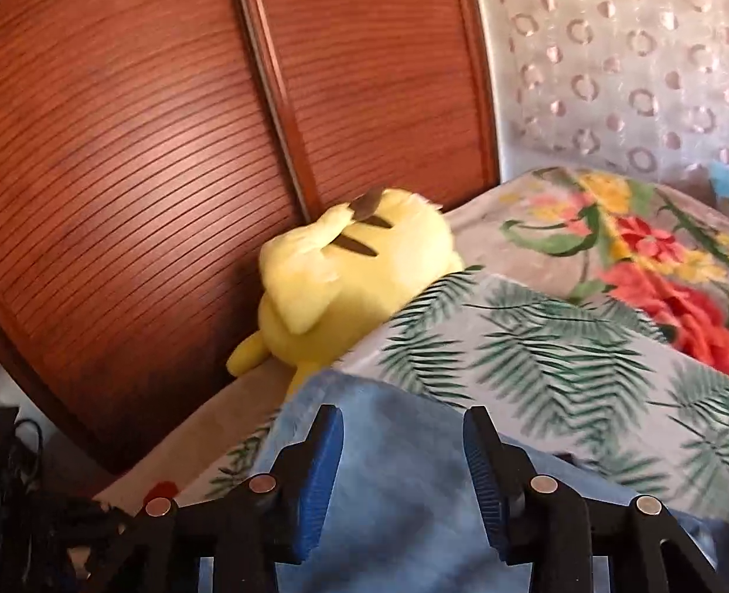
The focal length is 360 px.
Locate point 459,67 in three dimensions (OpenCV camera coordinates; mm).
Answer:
(257, -677, 894)

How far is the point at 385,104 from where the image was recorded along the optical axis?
0.782 meters

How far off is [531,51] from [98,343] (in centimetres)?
216.0

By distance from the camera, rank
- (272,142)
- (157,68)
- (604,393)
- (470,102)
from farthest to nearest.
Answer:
1. (470,102)
2. (272,142)
3. (157,68)
4. (604,393)

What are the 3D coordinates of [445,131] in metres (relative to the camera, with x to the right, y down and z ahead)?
(0.216, -0.469, 0.946)

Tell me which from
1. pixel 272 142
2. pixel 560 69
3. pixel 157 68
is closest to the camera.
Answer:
pixel 157 68

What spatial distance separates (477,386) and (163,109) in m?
0.626

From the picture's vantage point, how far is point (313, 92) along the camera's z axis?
65.7 cm

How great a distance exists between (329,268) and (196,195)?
28.1 centimetres

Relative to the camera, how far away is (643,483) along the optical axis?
0.190 m

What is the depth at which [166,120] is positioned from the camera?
0.505m

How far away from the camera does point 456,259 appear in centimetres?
65.5

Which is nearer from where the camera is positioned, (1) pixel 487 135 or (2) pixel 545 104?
(1) pixel 487 135

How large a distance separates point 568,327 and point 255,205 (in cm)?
57.7

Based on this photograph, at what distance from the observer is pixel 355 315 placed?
22.25 inches

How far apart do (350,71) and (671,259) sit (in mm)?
910

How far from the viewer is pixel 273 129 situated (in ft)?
2.104

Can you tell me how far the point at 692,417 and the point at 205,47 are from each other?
835 mm

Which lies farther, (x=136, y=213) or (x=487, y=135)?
(x=487, y=135)

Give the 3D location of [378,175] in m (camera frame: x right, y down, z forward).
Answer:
(0.030, -0.290, 0.845)

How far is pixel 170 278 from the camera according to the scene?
0.598m

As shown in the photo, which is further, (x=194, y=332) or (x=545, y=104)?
(x=545, y=104)

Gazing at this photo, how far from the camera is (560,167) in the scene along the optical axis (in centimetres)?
111.8
